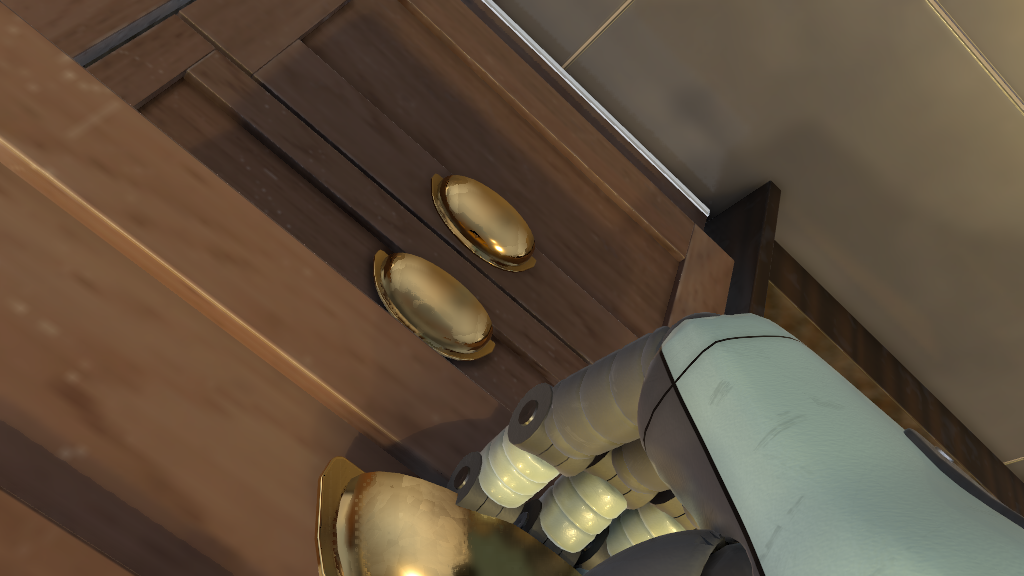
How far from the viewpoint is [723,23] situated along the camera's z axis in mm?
804

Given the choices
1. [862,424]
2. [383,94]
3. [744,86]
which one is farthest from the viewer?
[744,86]

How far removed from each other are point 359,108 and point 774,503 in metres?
0.522

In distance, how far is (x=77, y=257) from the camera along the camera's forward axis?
0.186m

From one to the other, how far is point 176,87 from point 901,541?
0.505 m

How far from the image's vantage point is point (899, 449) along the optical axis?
97 mm

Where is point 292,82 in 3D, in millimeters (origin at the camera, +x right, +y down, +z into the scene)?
(-153, -143, 541)

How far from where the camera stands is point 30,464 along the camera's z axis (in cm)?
16.0

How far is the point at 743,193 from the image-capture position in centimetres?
92.3

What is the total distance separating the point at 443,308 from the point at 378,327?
0.280 meters

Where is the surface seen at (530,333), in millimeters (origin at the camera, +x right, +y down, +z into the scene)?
(14, 33, 570)

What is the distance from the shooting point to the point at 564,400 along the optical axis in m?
0.163

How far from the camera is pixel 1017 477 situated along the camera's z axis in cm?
106.3

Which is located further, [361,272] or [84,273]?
[361,272]

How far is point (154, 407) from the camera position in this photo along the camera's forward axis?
0.180m

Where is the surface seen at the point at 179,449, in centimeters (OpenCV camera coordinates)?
(-7.7, 3.7, 18.0)

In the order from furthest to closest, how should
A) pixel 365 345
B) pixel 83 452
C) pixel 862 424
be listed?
pixel 365 345 → pixel 83 452 → pixel 862 424

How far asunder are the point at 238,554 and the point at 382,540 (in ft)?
0.109

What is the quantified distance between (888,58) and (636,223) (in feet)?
1.011

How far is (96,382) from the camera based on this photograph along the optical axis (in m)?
0.175

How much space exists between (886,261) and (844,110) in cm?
20.6

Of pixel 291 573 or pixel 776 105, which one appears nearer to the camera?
pixel 291 573
